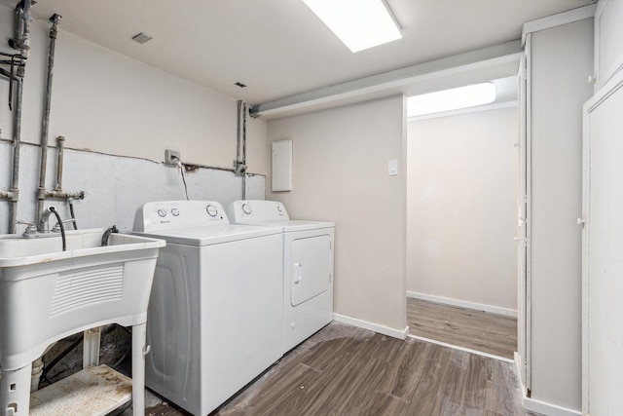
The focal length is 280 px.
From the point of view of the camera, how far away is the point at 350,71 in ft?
6.94

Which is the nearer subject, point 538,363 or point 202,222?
point 538,363

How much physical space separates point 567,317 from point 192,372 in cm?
194

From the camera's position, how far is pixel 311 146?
9.07 feet

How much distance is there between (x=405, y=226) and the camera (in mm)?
2312

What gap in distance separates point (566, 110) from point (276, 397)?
2.18m

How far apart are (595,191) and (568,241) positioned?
0.31 metres

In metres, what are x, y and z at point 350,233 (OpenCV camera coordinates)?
(0.36, 0.23, 2.54)

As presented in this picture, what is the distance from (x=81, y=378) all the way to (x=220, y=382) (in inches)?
27.4

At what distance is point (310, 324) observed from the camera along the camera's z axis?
2.28m

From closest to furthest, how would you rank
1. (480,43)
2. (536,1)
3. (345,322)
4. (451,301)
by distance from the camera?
(536,1) < (480,43) < (345,322) < (451,301)

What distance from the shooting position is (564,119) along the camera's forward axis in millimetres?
1435

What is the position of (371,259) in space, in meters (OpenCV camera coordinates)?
(0.52, 0.45, 2.44)

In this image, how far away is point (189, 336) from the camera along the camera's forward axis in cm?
144

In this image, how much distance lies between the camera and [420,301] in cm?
319

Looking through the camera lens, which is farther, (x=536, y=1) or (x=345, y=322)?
(x=345, y=322)

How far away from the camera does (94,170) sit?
5.68 ft

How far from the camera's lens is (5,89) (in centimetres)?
143

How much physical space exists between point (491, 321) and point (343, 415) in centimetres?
190

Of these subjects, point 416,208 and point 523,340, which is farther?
point 416,208

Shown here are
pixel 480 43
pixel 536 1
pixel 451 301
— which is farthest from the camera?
pixel 451 301

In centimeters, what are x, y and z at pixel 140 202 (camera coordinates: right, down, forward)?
(-120, -4, 197)

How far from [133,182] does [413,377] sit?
226 cm
